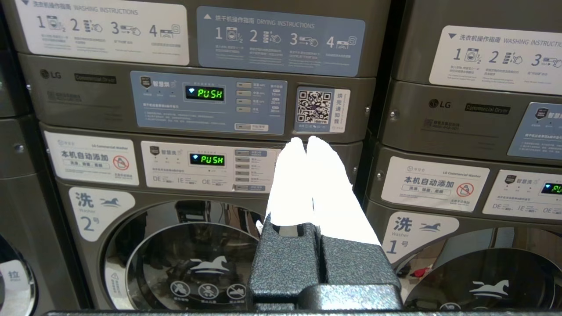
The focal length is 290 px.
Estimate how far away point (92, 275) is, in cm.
74.3
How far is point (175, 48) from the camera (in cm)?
49.2
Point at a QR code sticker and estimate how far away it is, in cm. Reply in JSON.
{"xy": [315, 100], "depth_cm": 54.2}
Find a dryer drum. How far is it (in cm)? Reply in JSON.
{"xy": [180, 253], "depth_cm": 70.7}
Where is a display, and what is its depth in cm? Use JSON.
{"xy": [196, 92], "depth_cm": 52.5}
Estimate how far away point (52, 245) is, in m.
0.727
